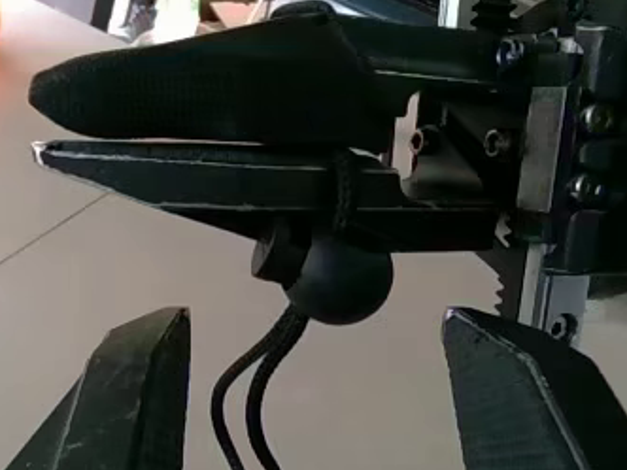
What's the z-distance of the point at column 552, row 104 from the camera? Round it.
about 0.13 meters
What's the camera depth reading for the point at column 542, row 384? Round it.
about 0.08 meters
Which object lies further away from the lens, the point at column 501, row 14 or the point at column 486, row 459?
the point at column 501, row 14
